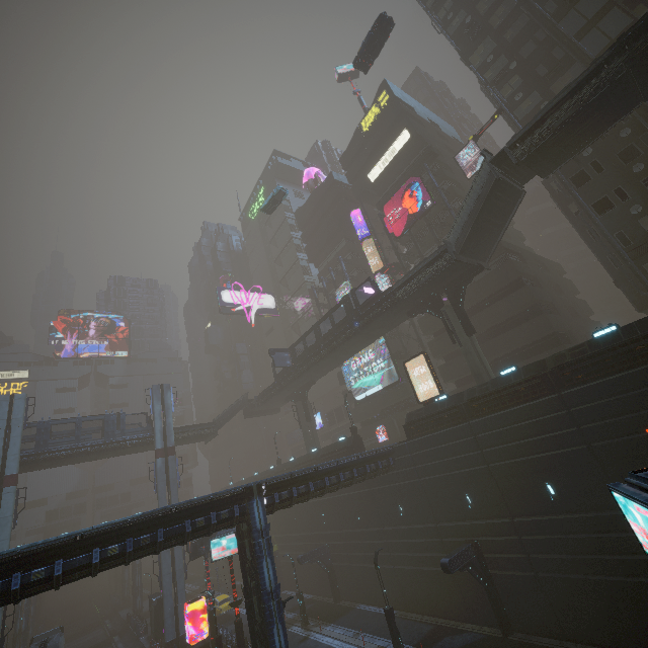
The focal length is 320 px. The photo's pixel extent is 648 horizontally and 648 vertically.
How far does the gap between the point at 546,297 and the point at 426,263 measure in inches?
559

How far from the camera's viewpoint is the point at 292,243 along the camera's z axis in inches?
2867

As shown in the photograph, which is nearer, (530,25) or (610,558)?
(610,558)

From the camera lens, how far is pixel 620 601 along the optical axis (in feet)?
52.6

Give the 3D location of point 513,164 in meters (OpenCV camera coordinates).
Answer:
(13.47, -11.31, 22.98)

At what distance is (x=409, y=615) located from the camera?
2533 cm

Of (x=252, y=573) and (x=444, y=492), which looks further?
(x=444, y=492)

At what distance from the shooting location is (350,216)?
49125 millimetres

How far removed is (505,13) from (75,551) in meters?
54.2

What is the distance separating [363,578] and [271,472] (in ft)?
63.6

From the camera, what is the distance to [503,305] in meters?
31.1

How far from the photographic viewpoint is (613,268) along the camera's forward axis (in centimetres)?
2758

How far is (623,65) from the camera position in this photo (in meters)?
17.3

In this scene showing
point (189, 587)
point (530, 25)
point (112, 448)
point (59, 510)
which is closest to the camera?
point (530, 25)

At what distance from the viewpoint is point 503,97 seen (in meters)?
31.0

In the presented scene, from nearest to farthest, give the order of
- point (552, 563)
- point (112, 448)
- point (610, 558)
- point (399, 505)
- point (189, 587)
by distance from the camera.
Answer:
point (610, 558)
point (552, 563)
point (399, 505)
point (112, 448)
point (189, 587)

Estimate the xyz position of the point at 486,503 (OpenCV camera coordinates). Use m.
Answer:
(10.73, 11.87, 21.39)

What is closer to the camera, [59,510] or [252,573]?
[252,573]

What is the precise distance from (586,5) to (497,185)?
1841 cm

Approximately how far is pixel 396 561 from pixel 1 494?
36.2 meters

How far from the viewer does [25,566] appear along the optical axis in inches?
535

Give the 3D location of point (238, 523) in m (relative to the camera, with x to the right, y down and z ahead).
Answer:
(-5.08, 11.88, 19.25)

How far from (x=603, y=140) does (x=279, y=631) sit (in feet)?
134
